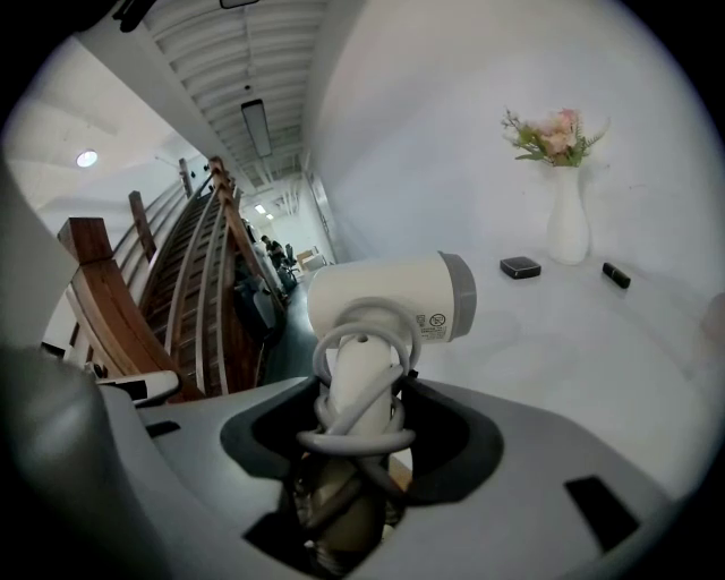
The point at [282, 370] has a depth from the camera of 128.0 centimeters.
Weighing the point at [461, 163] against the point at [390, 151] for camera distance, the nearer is the point at [461, 163].
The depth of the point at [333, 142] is 123.6 centimeters.
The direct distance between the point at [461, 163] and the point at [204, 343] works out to 133.9 centimeters.
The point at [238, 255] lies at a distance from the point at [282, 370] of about 157.0 centimeters.
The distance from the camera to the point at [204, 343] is 65.7 centimeters.
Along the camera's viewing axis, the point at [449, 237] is 68.0 centimeters out.
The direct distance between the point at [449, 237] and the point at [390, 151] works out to 55.4 centimeters.
